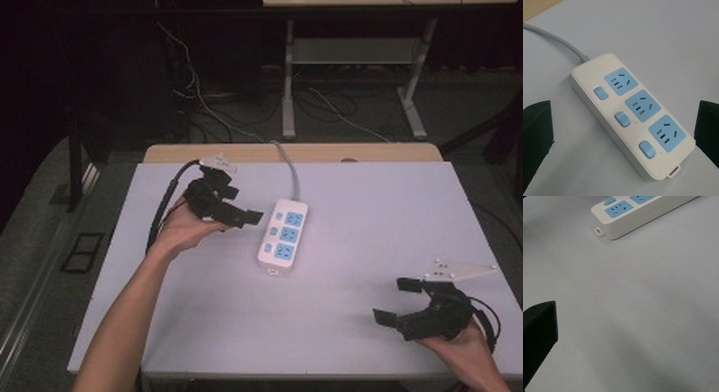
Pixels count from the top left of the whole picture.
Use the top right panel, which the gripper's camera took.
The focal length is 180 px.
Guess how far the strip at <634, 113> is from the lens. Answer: 8.3 inches
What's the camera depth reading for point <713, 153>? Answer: 3.4 inches
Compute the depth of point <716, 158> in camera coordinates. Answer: 3.4 inches
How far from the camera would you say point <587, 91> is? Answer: 8.4 inches
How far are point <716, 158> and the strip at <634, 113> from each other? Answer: 5.0 inches
